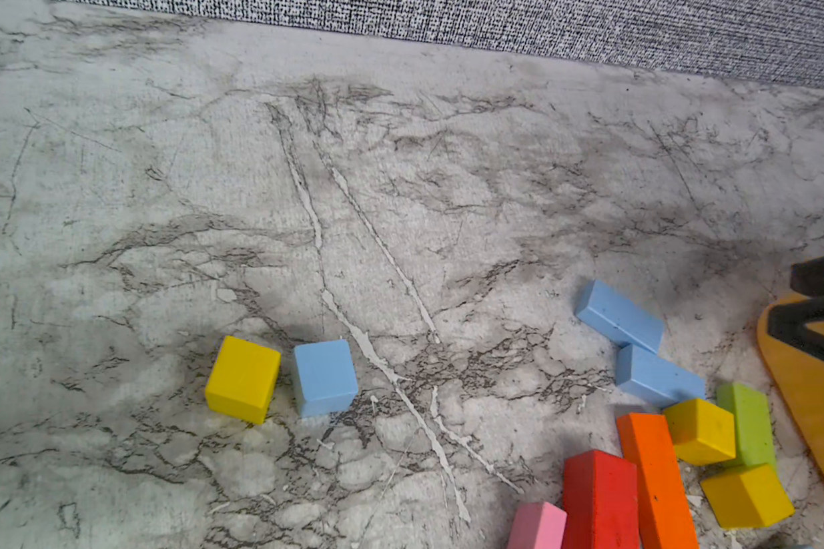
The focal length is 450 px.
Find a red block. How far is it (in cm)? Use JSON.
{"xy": [600, 479], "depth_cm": 24.7}
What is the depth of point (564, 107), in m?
0.415
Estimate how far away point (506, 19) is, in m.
0.430
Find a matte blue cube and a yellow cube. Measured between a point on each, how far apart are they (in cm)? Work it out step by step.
Matte blue cube: pixel (323, 362), depth: about 23.1 cm
Yellow cube: pixel (243, 373), depth: about 21.9 cm
Gap in the image plane: about 3.8 cm
Depth gap = 23.1 - 21.9 = 1.2 cm
Straight-line distance = sqrt(gap in the image plane^2 + depth gap^2) = sqrt(3.8^2 + 1.2^2) = 4.0 cm
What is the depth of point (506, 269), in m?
0.325
